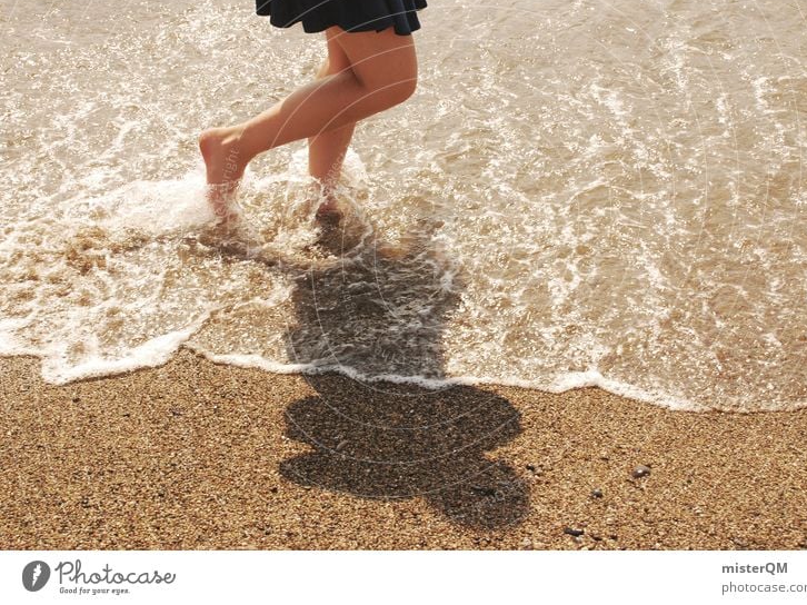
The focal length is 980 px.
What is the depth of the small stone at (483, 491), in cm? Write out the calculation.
Edges: (470, 488), (496, 491)
Actual size ≈ 7.3 cm
Size in the image = √((496 - 470)² + (491 - 488)²) = 26 px
Depth = focal length × actual size / size in the image = 980 × 7.3 / 26 = 275.2 cm
